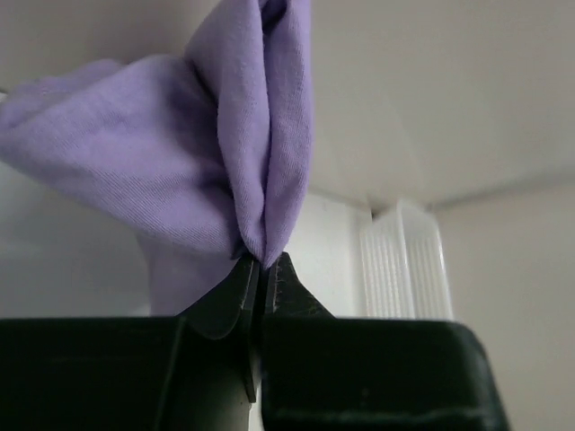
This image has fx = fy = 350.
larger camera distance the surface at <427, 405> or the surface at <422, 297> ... The surface at <422, 297>.
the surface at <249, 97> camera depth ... 4 inches.
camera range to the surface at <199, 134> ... 6 inches.
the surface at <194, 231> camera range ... 5 inches.
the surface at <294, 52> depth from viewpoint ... 4 inches.
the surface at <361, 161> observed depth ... 22 inches.
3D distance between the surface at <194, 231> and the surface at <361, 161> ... 18 inches.
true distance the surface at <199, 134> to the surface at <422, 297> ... 30 inches.
